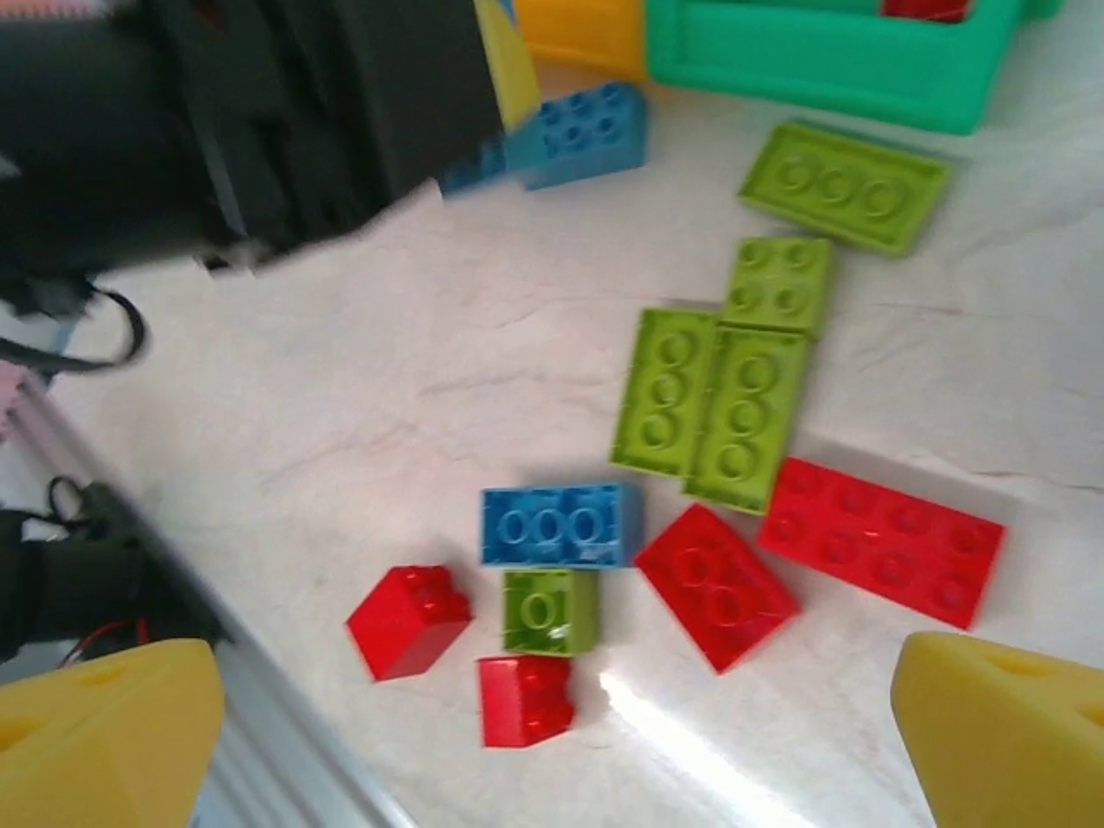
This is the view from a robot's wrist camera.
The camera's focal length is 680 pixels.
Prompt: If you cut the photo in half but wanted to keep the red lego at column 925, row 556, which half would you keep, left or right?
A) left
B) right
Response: B

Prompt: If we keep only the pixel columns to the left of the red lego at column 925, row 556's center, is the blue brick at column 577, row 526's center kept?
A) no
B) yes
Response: B

